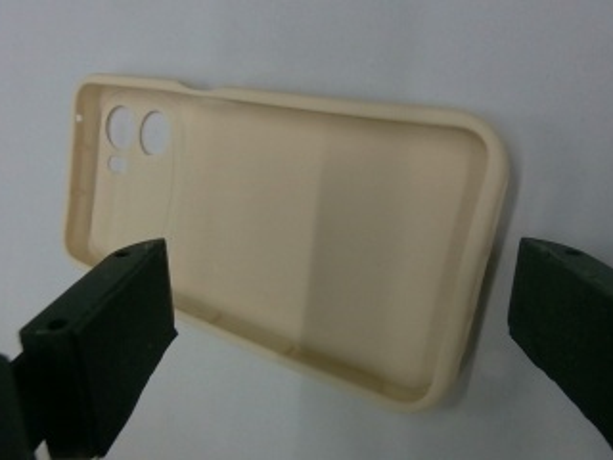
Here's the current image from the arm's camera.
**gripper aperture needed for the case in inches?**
A grasp on the case requires a jaw opening of about 3.3in.

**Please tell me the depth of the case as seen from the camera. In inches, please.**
Looking through the camera, the case is about 5.4in away.

